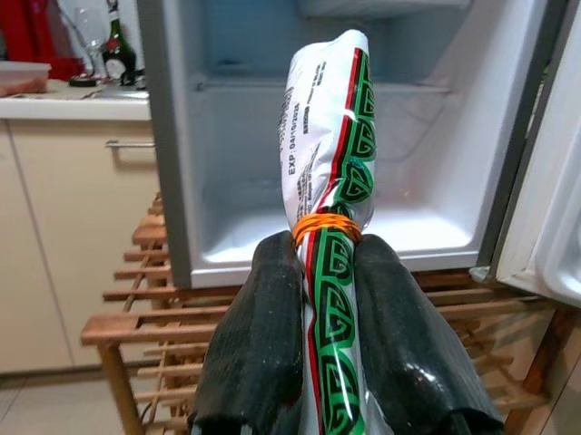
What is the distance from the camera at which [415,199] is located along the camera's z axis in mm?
600

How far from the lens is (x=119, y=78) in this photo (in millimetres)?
1077

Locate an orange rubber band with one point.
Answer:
(325, 225)

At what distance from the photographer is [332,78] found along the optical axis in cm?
10.8

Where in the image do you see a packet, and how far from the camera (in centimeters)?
(329, 144), 10.0 centimeters

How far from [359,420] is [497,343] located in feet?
2.04

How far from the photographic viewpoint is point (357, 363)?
2.62 inches

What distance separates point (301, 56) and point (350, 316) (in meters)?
0.09

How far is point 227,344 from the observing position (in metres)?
0.06

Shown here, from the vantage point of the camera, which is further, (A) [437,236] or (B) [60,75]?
(B) [60,75]

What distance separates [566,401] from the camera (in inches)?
20.30

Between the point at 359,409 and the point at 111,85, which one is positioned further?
the point at 111,85

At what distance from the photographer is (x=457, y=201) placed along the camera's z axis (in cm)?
50.4

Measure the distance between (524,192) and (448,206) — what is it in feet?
0.44

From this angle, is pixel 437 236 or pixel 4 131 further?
pixel 4 131

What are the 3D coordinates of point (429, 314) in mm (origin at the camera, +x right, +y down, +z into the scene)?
(24, 17, 65)

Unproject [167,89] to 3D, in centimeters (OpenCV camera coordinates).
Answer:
(-11.7, -12.0, 34.1)

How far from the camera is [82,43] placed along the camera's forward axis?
3.546 feet

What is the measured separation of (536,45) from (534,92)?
4.6 centimetres
